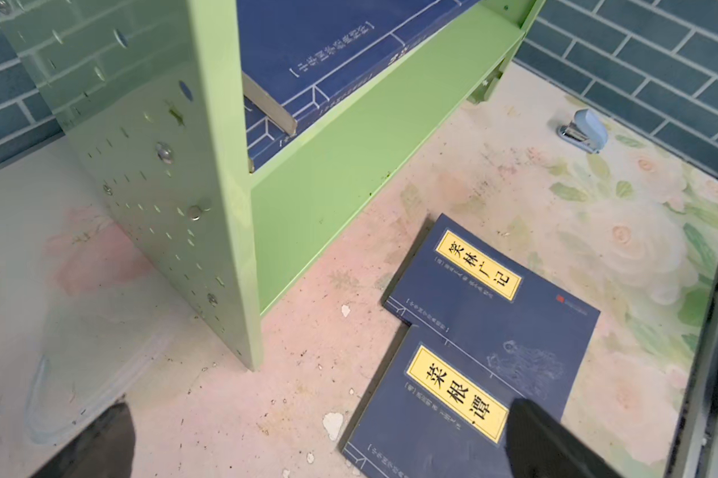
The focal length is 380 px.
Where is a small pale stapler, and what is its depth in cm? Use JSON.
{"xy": [584, 128], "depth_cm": 55.4}
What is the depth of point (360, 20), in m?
0.176
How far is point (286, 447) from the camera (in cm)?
33.2
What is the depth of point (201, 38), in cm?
8.8
